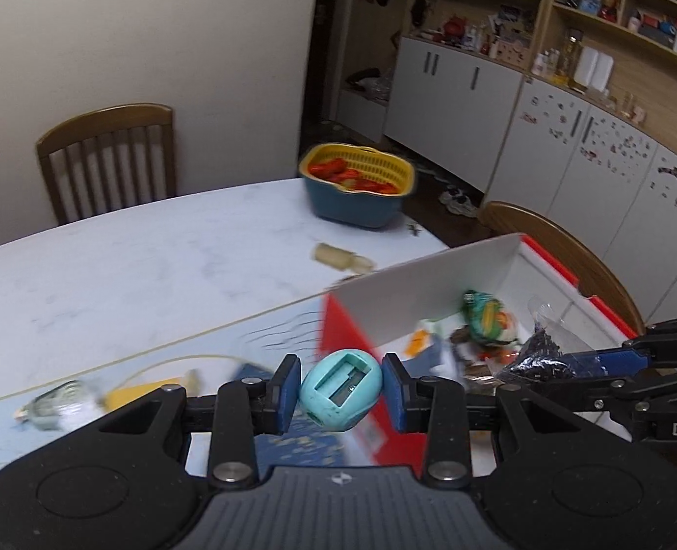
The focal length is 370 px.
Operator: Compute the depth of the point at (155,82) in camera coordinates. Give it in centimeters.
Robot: 95.5cm
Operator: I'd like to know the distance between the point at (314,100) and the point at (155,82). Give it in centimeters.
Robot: 229.3cm
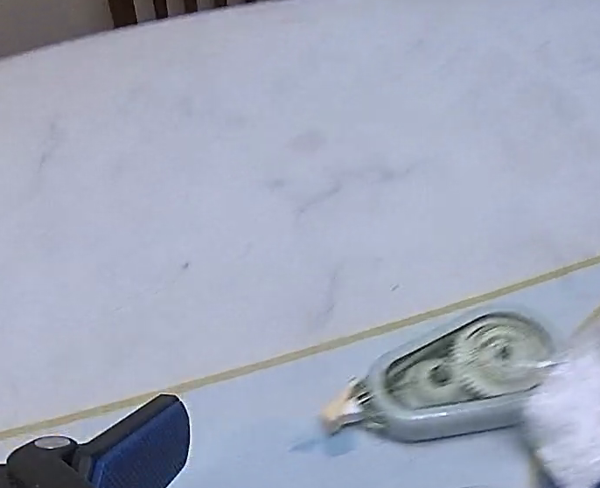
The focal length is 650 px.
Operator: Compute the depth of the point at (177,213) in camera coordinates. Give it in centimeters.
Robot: 33.2cm
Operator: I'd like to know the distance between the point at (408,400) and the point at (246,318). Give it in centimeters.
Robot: 8.4cm
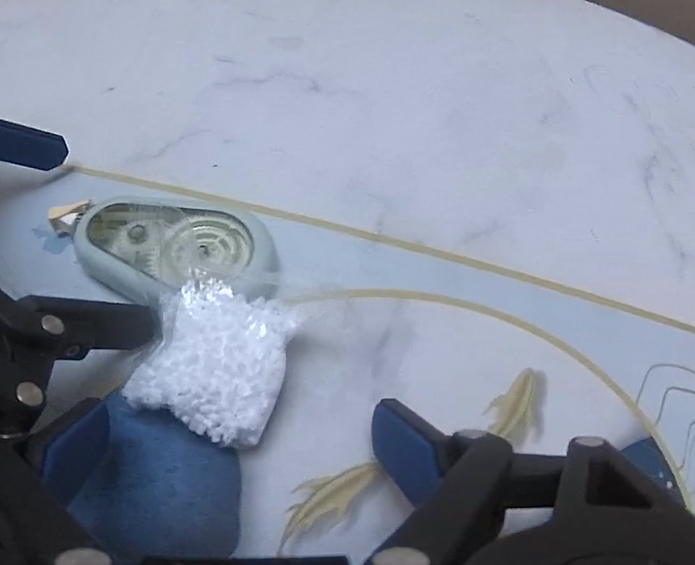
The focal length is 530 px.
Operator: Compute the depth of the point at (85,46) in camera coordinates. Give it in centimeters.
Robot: 30.2cm
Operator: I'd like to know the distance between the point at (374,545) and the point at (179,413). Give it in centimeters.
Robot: 7.4cm
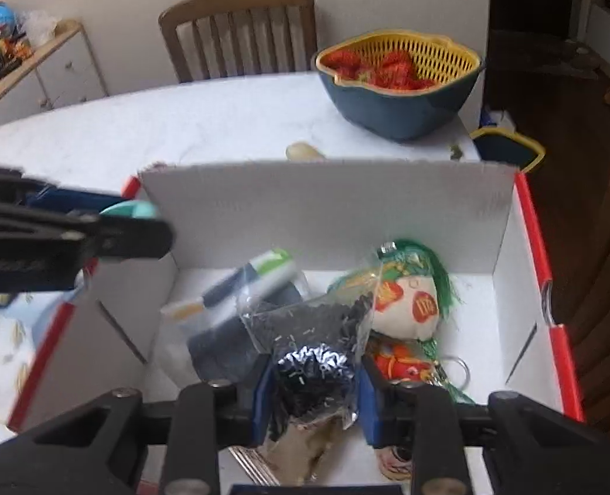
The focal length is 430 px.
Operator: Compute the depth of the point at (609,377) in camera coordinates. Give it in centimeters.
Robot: 48.0cm
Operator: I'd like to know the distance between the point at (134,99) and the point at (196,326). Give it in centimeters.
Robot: 55.9cm
